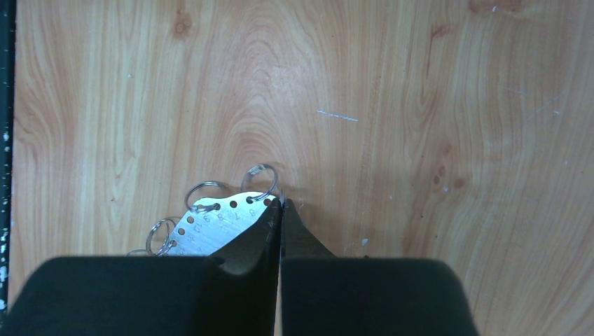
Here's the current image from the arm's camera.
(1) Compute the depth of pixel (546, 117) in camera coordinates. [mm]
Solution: ~148 millimeters.
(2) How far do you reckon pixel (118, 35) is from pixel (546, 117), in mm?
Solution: ~241 millimeters.
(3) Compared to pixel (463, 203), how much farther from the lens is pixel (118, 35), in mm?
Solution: ~24 millimeters.
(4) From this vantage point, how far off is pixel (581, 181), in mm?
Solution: ~147 millimeters.
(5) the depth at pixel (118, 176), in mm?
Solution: ~190 millimeters.
